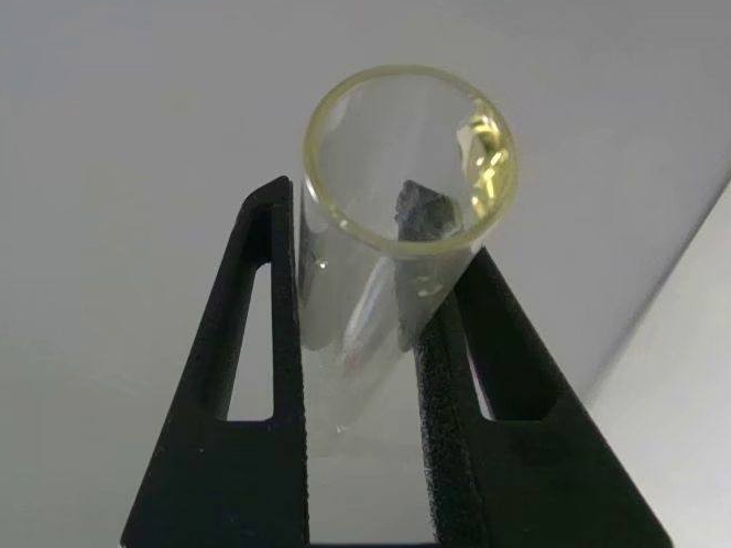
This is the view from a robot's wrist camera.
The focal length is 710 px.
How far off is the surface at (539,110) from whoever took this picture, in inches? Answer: 16.4 in.
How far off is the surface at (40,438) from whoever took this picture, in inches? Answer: 22.7 in.
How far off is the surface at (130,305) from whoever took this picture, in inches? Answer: 19.5 in.
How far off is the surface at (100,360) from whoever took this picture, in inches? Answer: 20.7 in.
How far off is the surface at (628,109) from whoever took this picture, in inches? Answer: 16.5 in.
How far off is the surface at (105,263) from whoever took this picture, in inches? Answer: 18.6 in.
